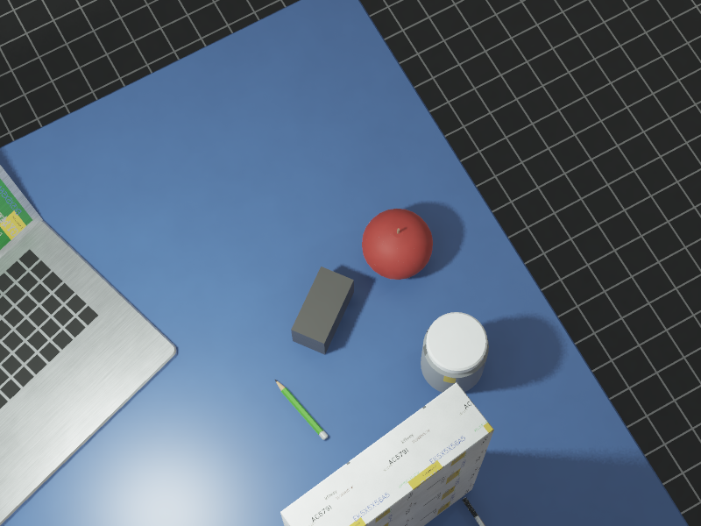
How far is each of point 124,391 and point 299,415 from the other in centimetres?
18.9

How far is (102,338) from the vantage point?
65.10 inches

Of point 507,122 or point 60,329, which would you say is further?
point 507,122

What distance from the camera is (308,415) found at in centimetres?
163.0

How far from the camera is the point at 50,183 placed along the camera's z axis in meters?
1.726

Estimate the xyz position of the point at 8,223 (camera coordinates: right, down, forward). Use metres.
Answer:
(-0.375, -0.043, 1.668)

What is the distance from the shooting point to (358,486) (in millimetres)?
1326

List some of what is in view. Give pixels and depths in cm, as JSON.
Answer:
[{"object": "block", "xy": [322, 310], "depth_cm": 162.9}, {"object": "jar", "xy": [454, 351], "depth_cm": 156.1}]

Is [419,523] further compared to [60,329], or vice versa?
[60,329]

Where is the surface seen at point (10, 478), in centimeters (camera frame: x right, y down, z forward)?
(-35.7, 22.6, 160.4)

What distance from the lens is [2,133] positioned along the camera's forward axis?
2.510 metres

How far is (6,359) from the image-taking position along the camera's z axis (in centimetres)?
164.6

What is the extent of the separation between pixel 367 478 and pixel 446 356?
10.31 inches

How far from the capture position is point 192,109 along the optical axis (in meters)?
1.756

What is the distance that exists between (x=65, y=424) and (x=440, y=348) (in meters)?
0.409

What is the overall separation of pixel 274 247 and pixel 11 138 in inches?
37.58

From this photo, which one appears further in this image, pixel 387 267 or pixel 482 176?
pixel 482 176

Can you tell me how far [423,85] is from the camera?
2.534 meters
